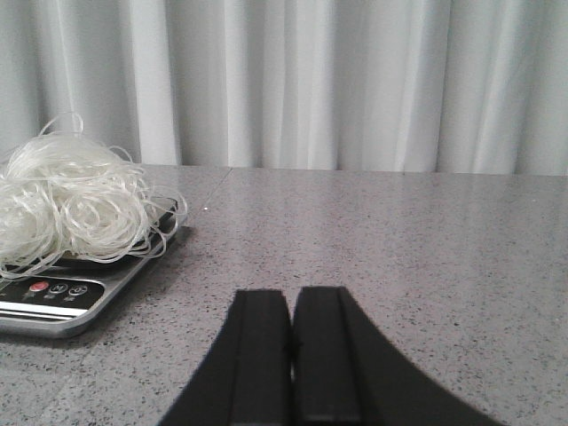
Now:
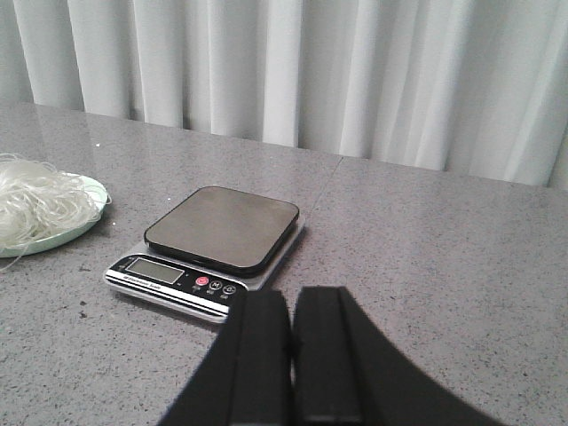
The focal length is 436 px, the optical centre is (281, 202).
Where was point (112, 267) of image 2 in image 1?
out of view
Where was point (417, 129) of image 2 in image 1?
[304, 130]
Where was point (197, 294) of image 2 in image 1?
[30, 302]
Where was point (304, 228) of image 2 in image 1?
[189, 229]
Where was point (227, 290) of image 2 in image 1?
[76, 292]
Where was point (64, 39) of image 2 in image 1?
out of view
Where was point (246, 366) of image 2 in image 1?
on the gripper
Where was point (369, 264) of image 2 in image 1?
[267, 251]
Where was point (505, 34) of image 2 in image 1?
[370, 26]
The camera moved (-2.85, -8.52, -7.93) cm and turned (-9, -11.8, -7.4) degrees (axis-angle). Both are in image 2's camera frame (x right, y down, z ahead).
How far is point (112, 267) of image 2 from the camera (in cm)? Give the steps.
In image 1: out of view, so can't triangulate
Depth ≈ 43.3 cm
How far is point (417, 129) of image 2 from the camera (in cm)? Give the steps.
In image 1: (304, 130)
Lens distortion: small
Without the rotation = (304, 130) rotated by (9, 11.8, 7.4) degrees = (414, 63)
Disparity in y = 63 - 129 = -66 px
Pixels from centre = 63 - 202 = -139 px
Depth = (focal length * move down - pixels from centre * move ahead) / disparity = (436 * (-8.52) - (-139) * (-7.93)) / (-66) = (-3714.72 - 1102.27) / (-66) = -4816.99 / (-66) = 73.0 cm
